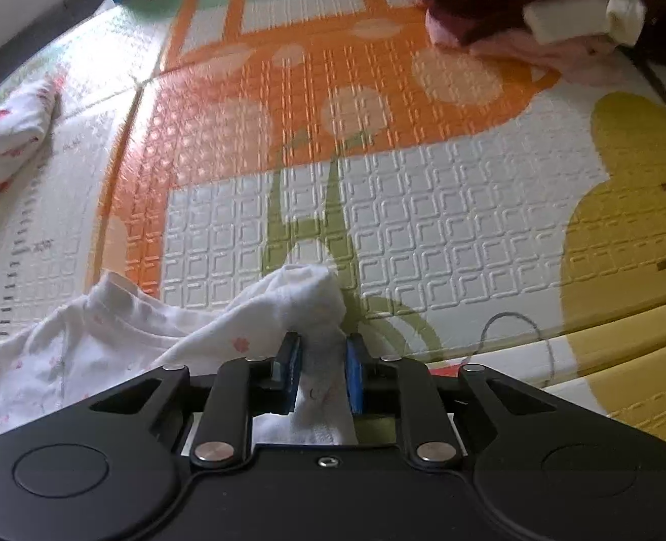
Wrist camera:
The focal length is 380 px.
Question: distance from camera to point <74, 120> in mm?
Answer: approximately 311 mm

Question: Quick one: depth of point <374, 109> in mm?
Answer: approximately 241 mm

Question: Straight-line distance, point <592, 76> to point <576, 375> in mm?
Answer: approximately 236 mm

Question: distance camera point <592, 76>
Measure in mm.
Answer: approximately 224 mm

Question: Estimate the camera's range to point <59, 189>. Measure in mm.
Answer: approximately 273 mm

